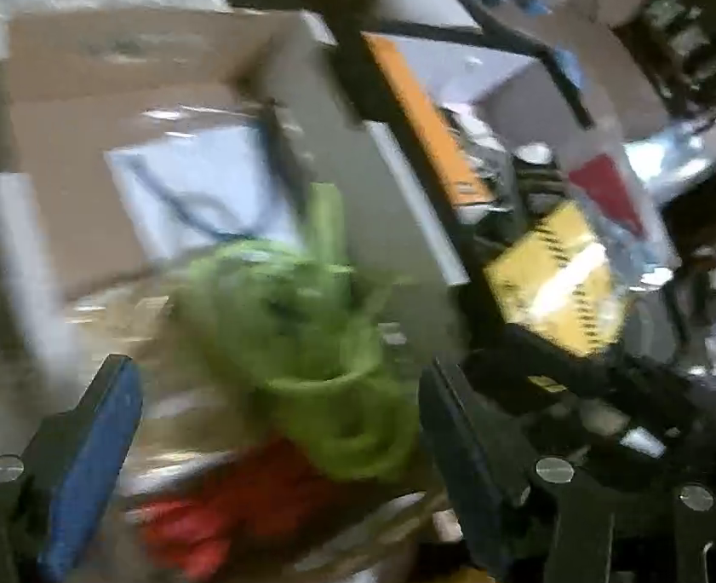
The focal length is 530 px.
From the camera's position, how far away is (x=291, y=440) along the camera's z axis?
0.706 feet

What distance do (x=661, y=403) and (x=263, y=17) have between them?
0.276m

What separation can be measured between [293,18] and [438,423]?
0.242 meters

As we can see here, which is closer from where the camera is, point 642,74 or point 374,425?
point 374,425

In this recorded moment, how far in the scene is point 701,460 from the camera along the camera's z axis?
170mm

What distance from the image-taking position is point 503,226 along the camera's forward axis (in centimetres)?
40.8

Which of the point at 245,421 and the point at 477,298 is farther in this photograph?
the point at 477,298

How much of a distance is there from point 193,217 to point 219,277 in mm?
43

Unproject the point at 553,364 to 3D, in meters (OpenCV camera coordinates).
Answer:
(0.090, 0.034, 0.228)

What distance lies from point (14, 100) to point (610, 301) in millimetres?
446

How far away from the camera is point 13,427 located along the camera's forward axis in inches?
6.81

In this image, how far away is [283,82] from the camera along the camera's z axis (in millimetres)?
287

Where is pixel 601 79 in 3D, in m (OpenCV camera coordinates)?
(0.766, -0.611, 1.392)

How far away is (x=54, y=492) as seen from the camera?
0.224 ft

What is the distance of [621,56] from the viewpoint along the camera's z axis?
1674mm

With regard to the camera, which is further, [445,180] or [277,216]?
[445,180]

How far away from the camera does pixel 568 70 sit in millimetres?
1046

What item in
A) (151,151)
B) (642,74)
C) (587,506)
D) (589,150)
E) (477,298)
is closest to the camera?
(587,506)

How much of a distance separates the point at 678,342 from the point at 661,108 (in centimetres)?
172.9

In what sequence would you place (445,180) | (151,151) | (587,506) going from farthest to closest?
(445,180), (151,151), (587,506)

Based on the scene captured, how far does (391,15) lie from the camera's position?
645mm

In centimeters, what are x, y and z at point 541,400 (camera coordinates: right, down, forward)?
(7.4, 4.4, 19.9)

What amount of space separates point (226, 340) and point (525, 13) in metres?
1.303
